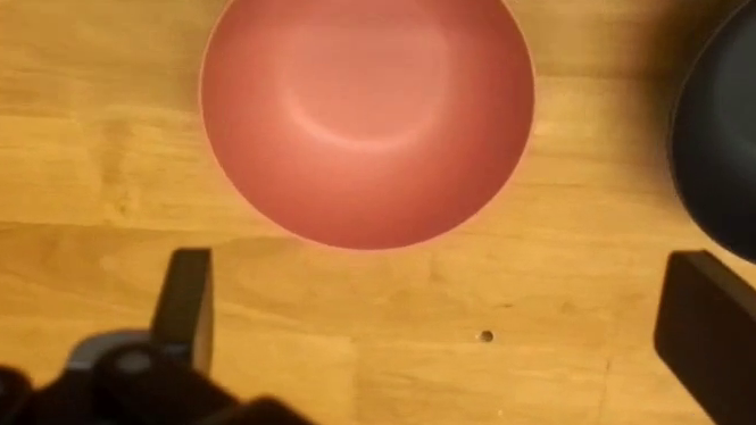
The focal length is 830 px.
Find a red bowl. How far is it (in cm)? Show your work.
Location: (370, 65)
Edge pixels: (221, 165), (514, 19)
Apparent span = √((514 − 221)² + (165 − 19)²) = 327 px
Actual span ≈ 17.3 cm
Depth = focal length × actual span ÷ apparent span = 830 × 17.3 ÷ 327 = 43.9 cm
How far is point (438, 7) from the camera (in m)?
0.46
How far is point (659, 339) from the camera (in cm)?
16.2
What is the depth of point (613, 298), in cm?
53.3
